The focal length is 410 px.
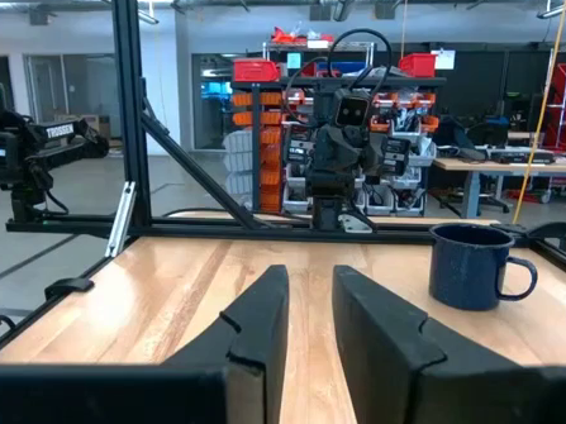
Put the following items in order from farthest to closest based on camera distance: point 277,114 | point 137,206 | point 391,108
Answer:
1. point 277,114
2. point 391,108
3. point 137,206

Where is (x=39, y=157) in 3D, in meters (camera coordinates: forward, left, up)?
(0.714, 0.437, 0.098)

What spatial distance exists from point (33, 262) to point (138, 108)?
101.08 inches

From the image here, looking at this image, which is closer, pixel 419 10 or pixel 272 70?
pixel 272 70

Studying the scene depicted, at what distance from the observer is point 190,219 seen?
0.816m

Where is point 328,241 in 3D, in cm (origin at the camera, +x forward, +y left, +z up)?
(75.8, -8.3, -5.4)

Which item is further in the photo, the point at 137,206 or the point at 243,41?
the point at 243,41

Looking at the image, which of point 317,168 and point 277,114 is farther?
point 277,114

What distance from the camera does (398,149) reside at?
61.7cm

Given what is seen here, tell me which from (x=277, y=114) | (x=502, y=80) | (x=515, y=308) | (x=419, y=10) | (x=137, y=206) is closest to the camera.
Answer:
(x=515, y=308)

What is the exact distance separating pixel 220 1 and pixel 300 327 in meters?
5.436

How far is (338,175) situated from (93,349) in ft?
1.588

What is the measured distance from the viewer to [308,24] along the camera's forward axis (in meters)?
5.218

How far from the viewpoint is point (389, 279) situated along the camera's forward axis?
1.995ft

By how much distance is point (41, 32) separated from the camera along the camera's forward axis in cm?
497.1

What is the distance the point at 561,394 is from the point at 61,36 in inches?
240.65

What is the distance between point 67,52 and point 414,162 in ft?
15.672

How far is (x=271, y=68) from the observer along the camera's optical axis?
8.787ft

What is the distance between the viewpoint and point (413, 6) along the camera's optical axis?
4.989m

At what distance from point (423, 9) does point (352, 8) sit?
0.845m

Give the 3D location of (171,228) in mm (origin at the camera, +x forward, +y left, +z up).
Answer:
(778, 214, -32)

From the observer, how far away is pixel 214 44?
5.261 m

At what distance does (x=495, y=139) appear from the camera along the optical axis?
10.307ft
